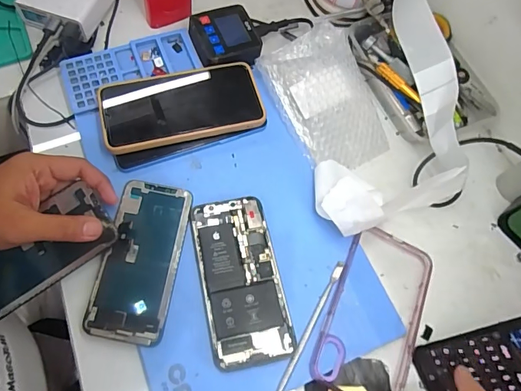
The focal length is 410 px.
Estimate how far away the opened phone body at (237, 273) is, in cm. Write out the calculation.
Edge pixels: (229, 199), (258, 365)
Real span ≈ 15.2 cm
Span in the image = √((258 − 229)² + (365 − 199)²) = 169 px
Distance from the camera = focal length × real span ÷ span in the image = 410 × 15.2 ÷ 169 = 36.9 cm
